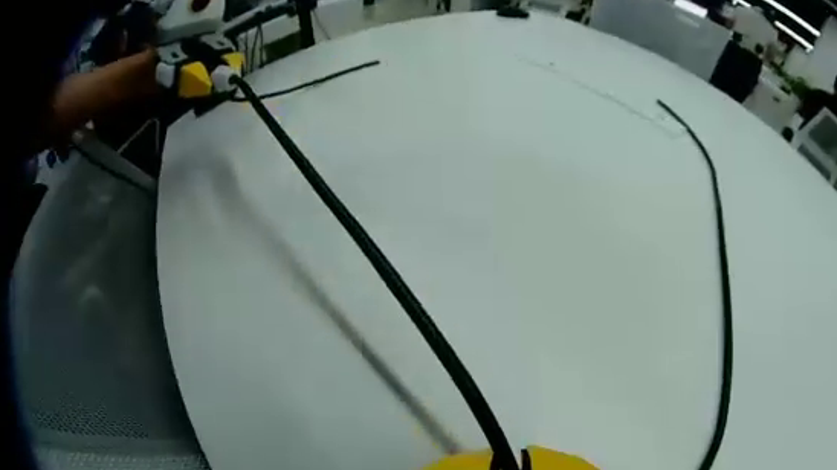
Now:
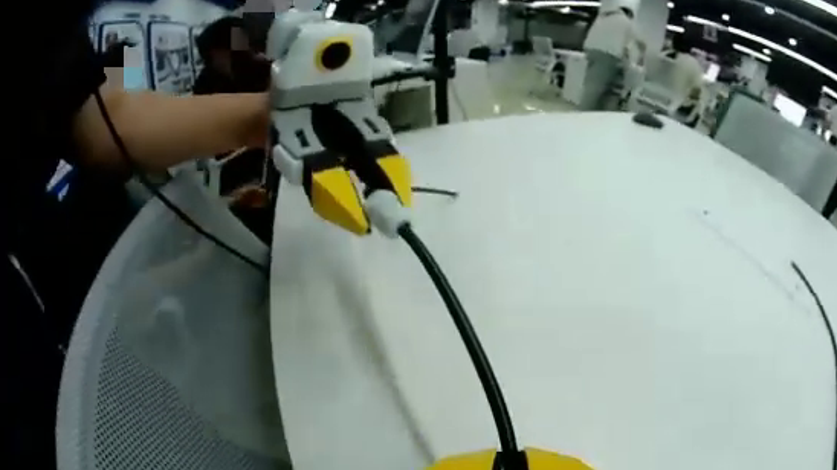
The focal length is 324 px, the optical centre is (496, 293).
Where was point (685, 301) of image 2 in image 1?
[514, 113]
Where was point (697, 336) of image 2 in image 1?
[525, 133]
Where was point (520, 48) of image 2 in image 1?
out of view
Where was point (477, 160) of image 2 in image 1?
[332, 62]
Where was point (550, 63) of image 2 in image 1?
out of view
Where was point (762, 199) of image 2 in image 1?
[632, 60]
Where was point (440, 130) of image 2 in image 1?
[306, 51]
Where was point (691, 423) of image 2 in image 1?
[517, 190]
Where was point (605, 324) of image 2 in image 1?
[426, 133]
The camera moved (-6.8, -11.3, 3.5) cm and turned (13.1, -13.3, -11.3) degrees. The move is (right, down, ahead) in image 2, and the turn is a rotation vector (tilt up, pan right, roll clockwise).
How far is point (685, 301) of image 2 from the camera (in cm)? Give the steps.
Same point in image 1: (514, 113)
Lens distortion: too large to triangulate
Depth ≈ 28.8 cm
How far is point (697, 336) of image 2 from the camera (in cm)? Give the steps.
Same point in image 1: (525, 133)
Lens distortion: too large to triangulate
Depth ≈ 25.7 cm
